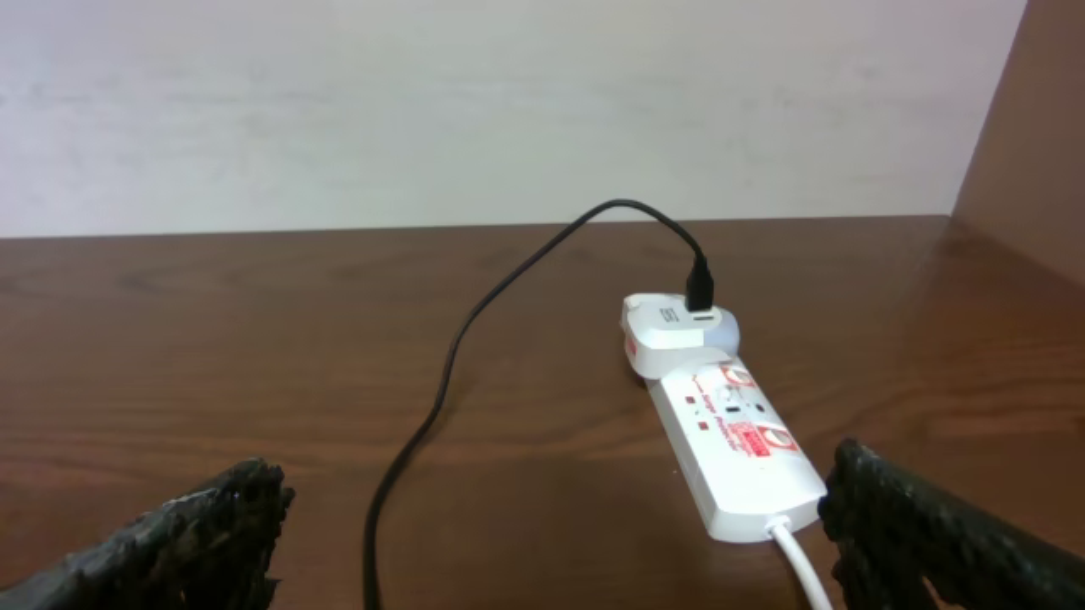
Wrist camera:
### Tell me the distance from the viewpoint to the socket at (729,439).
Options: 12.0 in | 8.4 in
12.0 in

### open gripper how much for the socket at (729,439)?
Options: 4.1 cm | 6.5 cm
6.5 cm

